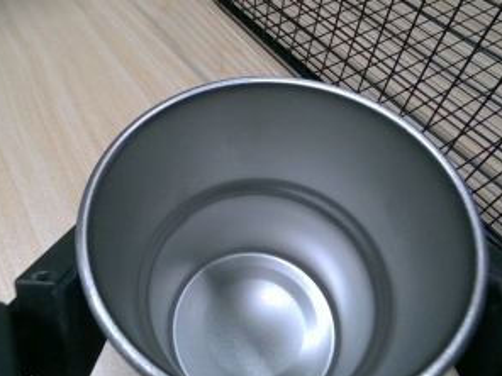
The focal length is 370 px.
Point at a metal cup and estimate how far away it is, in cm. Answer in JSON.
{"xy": [284, 254], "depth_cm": 11.6}
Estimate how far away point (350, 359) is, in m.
0.094
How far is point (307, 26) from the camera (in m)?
0.237
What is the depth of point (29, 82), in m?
0.221
